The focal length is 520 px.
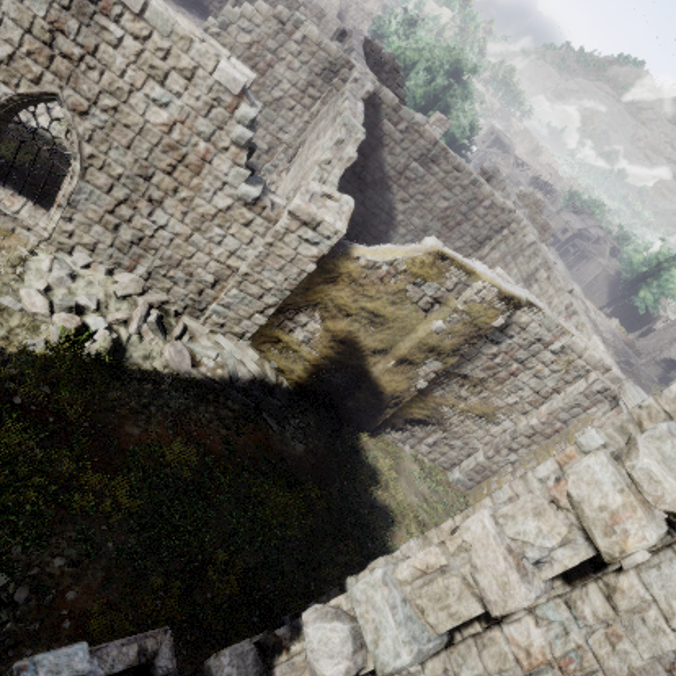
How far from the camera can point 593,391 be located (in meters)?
14.9

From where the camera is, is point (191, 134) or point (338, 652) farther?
point (191, 134)

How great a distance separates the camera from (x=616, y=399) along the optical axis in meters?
14.9

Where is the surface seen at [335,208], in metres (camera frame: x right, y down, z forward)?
(-0.04, -3.09, 12.15)

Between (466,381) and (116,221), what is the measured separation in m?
10.2

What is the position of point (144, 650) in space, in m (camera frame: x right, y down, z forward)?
(-1.59, 2.56, 4.49)

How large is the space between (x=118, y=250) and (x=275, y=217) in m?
4.01

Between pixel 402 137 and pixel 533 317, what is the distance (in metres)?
10.2

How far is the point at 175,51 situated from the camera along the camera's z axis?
32.6 feet

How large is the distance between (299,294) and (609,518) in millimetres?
9913

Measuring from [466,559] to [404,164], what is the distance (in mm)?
18639

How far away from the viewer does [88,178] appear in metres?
11.6

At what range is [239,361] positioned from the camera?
1403 cm

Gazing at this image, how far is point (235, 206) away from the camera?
38.9 feet

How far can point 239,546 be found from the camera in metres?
10.7

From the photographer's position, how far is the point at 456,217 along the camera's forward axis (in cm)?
2233

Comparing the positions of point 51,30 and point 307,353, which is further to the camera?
point 307,353

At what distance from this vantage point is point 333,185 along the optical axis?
45.3ft

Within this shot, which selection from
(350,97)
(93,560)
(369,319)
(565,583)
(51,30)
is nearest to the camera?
(565,583)

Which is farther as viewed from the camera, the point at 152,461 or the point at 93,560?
the point at 152,461

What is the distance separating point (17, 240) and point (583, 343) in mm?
14675

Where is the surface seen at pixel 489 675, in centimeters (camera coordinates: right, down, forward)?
(194, 429, 691)

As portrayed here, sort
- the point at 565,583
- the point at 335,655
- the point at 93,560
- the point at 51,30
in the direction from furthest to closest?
the point at 51,30 > the point at 93,560 > the point at 565,583 > the point at 335,655
